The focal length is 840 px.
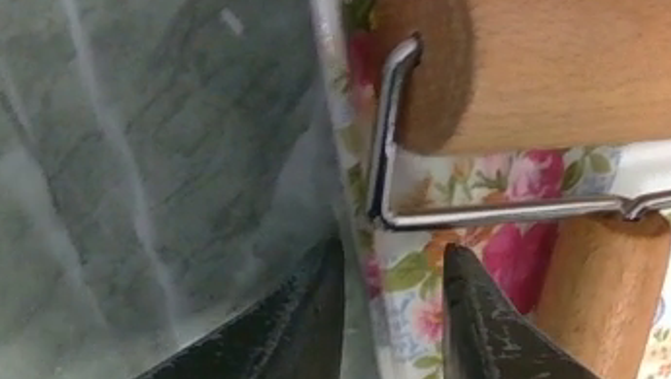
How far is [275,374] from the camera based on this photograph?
0.091 m

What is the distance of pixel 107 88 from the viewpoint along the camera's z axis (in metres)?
0.122

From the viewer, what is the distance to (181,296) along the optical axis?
14.4 centimetres

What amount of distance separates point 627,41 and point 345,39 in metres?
0.042

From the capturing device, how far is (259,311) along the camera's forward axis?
4.27 inches

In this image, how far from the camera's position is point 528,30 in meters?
0.108

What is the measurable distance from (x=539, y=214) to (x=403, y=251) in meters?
0.027

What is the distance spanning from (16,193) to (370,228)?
5.6 centimetres

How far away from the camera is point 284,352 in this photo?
0.317 feet

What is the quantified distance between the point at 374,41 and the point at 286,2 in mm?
14

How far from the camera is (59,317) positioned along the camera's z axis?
5.33 inches

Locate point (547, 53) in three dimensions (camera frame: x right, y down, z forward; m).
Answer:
(0.029, -0.018, 0.110)

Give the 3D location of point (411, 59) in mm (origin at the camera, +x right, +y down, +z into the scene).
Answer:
(11, -18, 117)

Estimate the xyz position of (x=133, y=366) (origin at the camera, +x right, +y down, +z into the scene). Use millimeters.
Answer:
(-33, 29, 146)

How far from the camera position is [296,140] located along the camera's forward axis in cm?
13.9

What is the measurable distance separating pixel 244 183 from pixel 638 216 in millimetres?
76

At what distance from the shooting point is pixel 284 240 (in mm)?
148

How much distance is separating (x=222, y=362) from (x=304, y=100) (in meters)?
0.056
